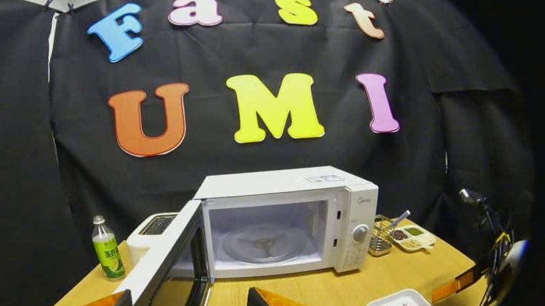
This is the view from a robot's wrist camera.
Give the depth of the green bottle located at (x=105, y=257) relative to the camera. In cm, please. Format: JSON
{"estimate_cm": 40}

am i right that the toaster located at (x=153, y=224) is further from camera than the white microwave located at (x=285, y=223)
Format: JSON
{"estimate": false}

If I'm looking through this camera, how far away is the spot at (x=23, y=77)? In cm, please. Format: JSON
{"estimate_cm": 45}

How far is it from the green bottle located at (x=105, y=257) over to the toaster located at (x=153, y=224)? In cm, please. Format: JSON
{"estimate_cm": 16}

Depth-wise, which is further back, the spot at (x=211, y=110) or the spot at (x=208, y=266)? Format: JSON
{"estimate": "spot at (x=211, y=110)"}

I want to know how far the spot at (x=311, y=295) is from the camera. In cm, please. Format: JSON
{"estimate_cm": 41}

